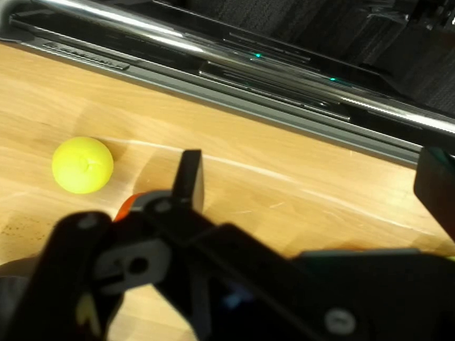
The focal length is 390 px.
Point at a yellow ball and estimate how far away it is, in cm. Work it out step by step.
Location: (82, 163)
Endpoints: (82, 136), (82, 193)
Size in pixels = 193 − 136 = 57 px
Physical size ≈ 5.9 cm
Distance from the camera = focal length × physical size / size in pixels = 390 × 5.9 / 57 = 40.4 cm
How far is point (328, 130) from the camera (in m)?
0.434
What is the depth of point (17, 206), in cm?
47.5
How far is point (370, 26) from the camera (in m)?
1.171
